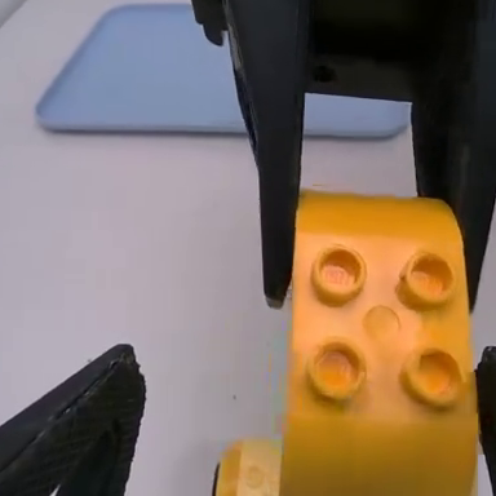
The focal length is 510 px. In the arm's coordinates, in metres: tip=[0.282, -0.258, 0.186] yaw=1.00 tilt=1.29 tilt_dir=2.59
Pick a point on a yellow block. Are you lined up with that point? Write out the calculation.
Yellow block: pixel (382, 421)
Where the gripper would land if it went straight down: (305, 373)
Offset right in the picture: about 0.012 m
Offset up in the picture: about -0.014 m
Picture right, in the arm's axes = (cos(yaw), sin(yaw)) = (cos(1.00), sin(1.00)) = (0.540, 0.841)
Picture up, in the arm's axes = (-sin(yaw), cos(yaw)) = (-0.841, 0.540)
Move = offset right * picture right + offset up * picture up = 0.012 * (0.540, 0.841) + (-0.014) * (-0.841, 0.540) = (0.018, 0.003) m
New position = tip + move = (0.282, -0.258) + (0.018, 0.003) = (0.300, -0.255) m
Length of the move = sqrt(0.018^2 + 0.003^2) = 0.018 m
Lined up (within 0.02 m)? 0.018 < 0.02, so yes
